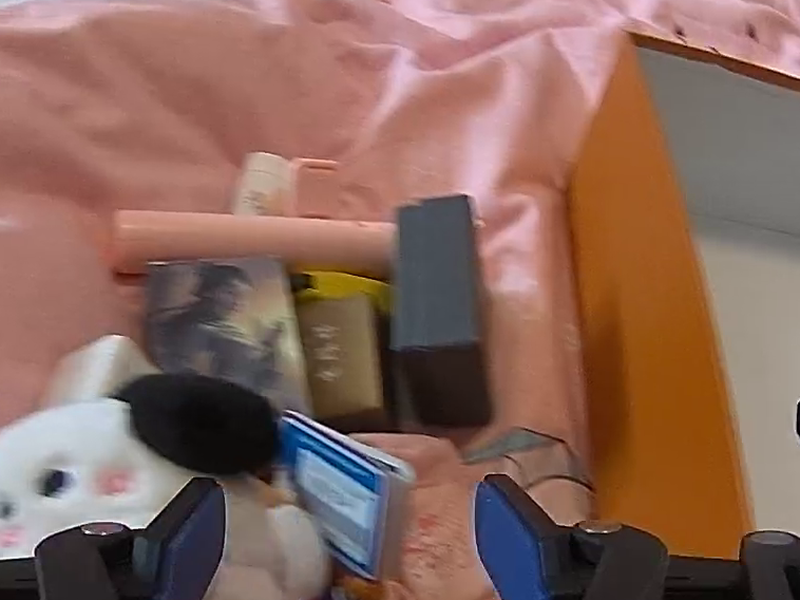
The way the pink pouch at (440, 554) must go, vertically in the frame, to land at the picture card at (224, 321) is up.
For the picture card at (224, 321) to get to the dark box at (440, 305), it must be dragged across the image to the right.
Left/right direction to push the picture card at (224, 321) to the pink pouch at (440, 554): right.
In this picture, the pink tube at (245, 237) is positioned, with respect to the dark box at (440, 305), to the left.
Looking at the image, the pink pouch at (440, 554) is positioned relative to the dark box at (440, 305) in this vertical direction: down.
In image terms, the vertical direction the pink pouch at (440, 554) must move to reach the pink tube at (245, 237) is up.
